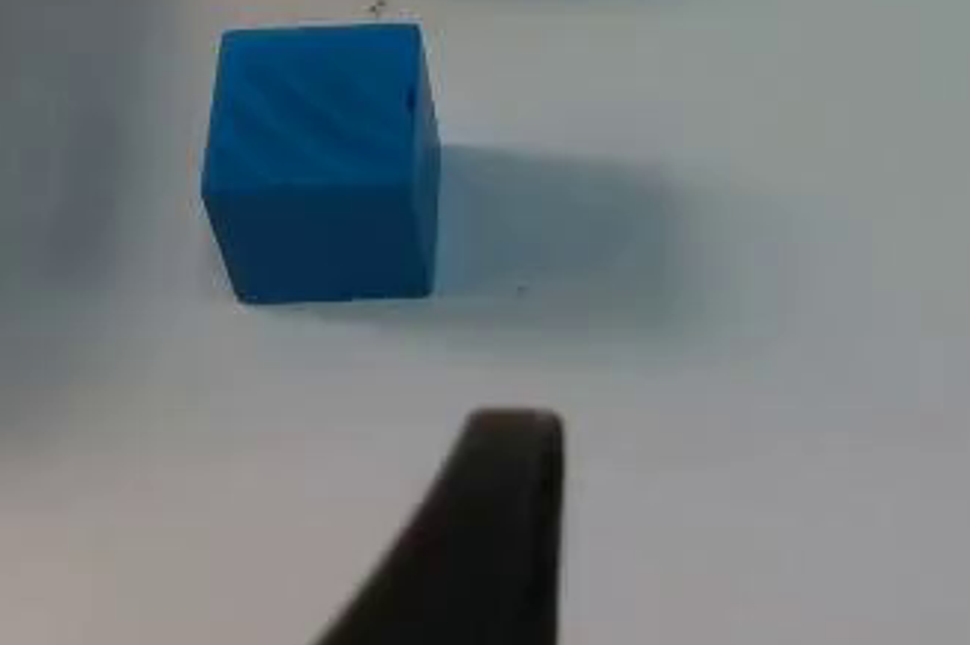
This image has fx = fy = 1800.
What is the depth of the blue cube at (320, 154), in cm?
44.5
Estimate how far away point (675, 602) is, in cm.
39.9
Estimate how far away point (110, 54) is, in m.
0.508
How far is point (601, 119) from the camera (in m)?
0.490
